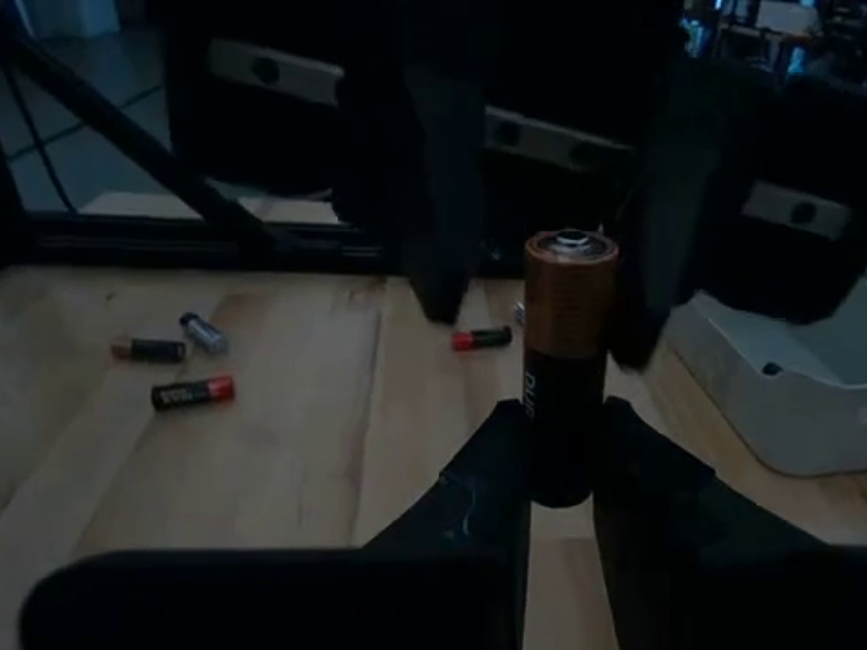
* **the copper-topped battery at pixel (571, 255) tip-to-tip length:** 0.8 in
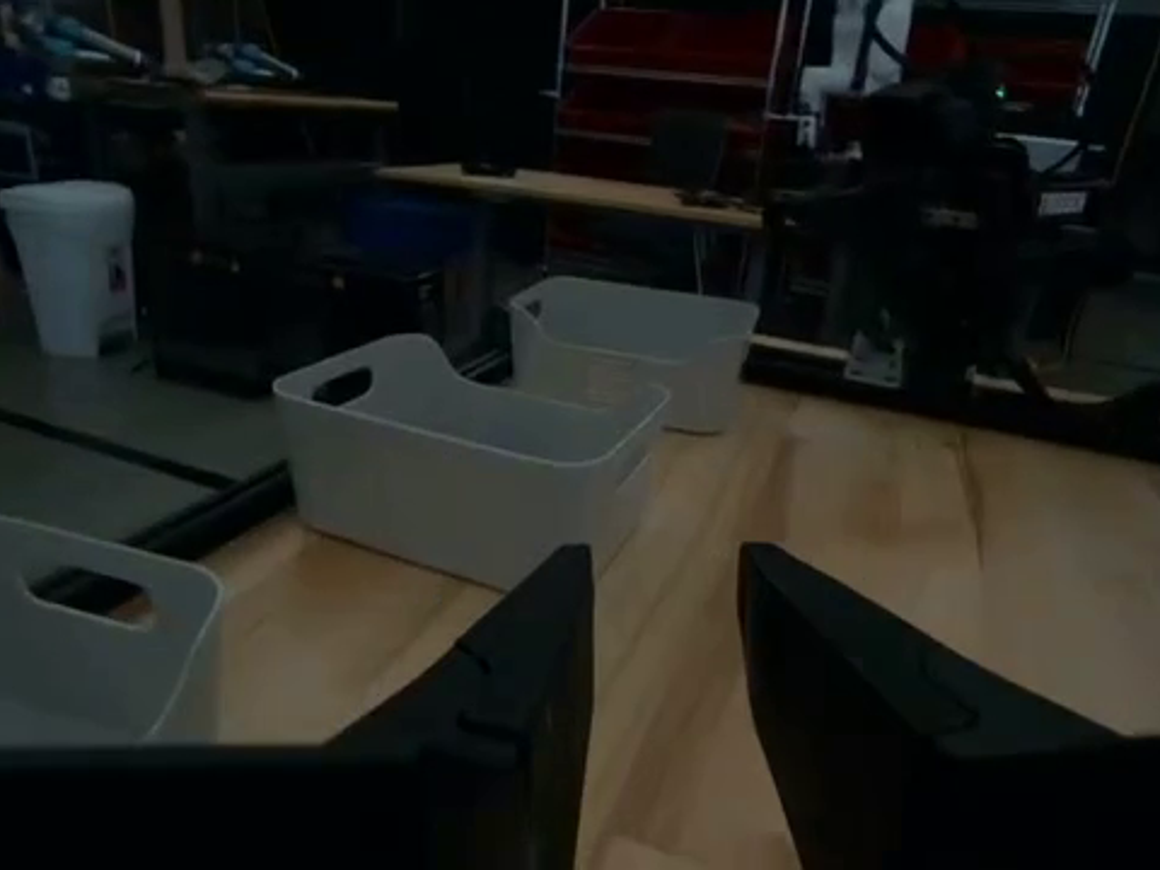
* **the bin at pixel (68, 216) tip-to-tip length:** 25.2 in
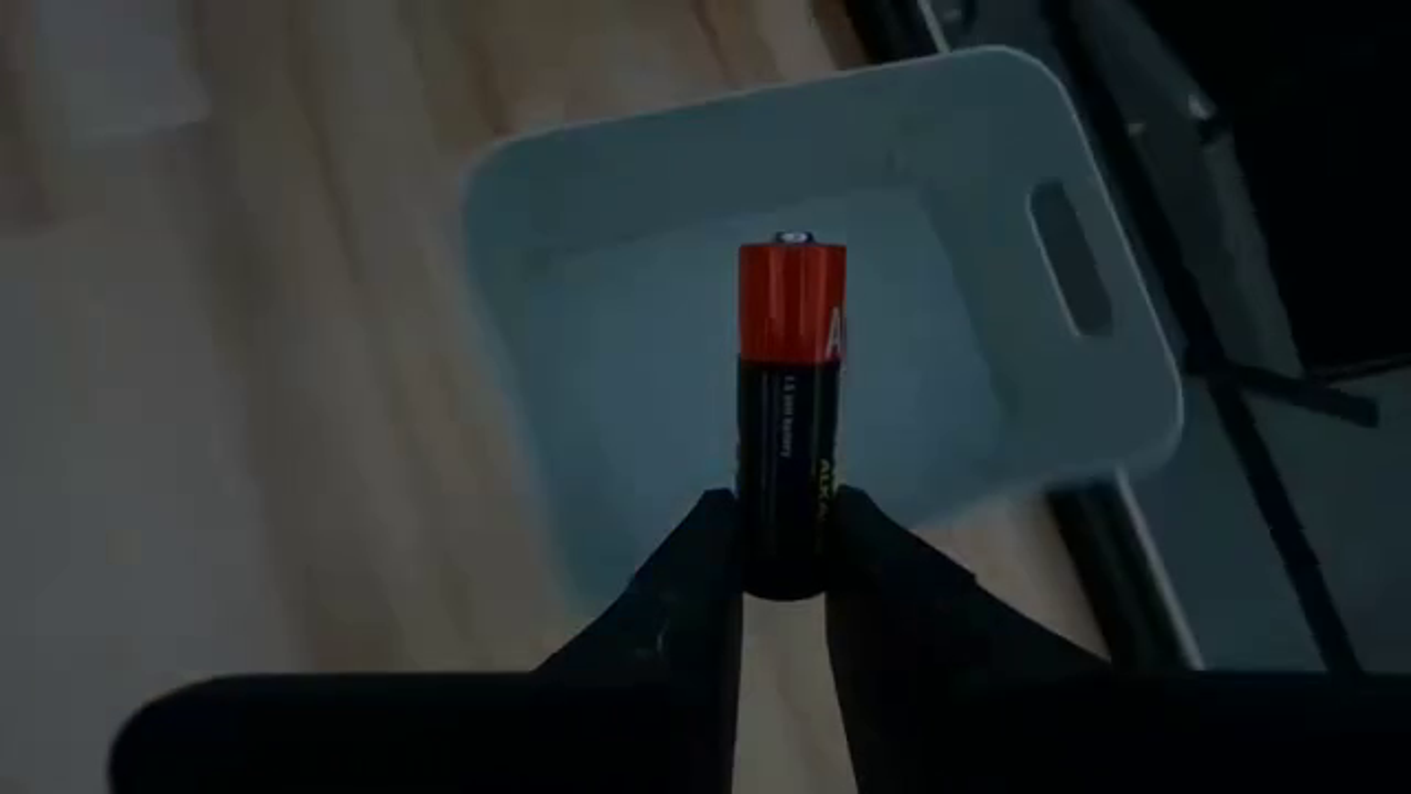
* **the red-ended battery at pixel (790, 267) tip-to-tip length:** 1.9 in
